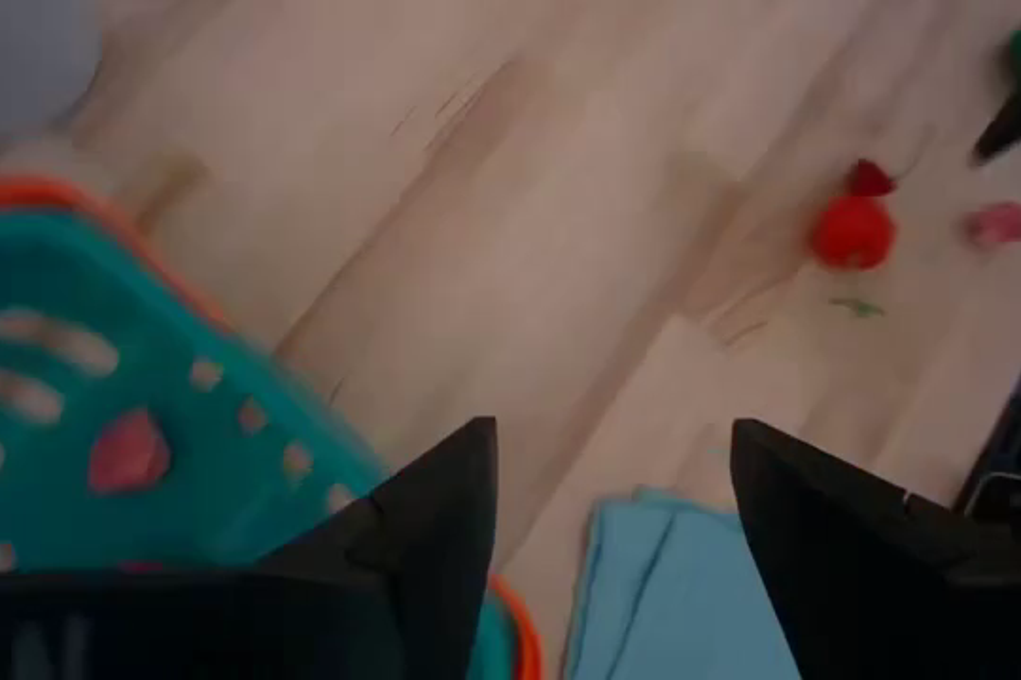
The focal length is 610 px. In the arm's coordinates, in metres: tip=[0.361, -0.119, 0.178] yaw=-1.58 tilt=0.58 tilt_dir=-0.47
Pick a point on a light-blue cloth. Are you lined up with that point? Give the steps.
Light-blue cloth: pixel (675, 620)
Going straight down, the gripper lands at: (475, 449)
Gap right in the picture ≈ 0.095 m
Gap up in the picture ≈ -0.079 m
Picture right, in the arm's axes = (cos(yaw), sin(yaw)) = (cos(-1.58), sin(-1.58)) = (-0.009, -1.000)
Picture up, in the arm's axes = (-sin(yaw), cos(yaw)) = (1.000, -0.009)
Move = gap right × picture right + gap up × picture up = 0.095 × (-0.009, -1.000) + (-0.079) × (1.000, -0.009) = (-0.080, -0.094) m
Target = tip + move = (0.361, -0.119) + (-0.080, -0.094) = (0.281, -0.213) m
Length of the move = √((-0.080)² + (-0.094)²) = 0.123 m
Lined up (within 0.02 m)? 0.123 ≥ 0.02, so no
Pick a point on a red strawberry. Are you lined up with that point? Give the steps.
Red strawberry: pixel (868, 182)
Going straight down, the gripper lands at: (475, 449)
Gap right in the picture ≈ 0.203 m
Gap up in the picture ≈ 0.140 m
Picture right, in the arm's axes = (cos(yaw), sin(yaw)) = (cos(-1.58), sin(-1.58)) = (-0.009, -1.000)
Picture up, in the arm's axes = (-sin(yaw), cos(yaw)) = (1.000, -0.009)
Move = gap right × picture right + gap up × picture up = 0.203 × (-0.009, -1.000) + 0.140 × (1.000, -0.009) = (0.138, -0.204) m
Target = tip + move = (0.361, -0.119) + (0.138, -0.204) = (0.499, -0.323) m
Length of the move = √(0.138² + (-0.204)²) = 0.246 m
Lined up (within 0.02 m)? 0.246 ≥ 0.02, so no
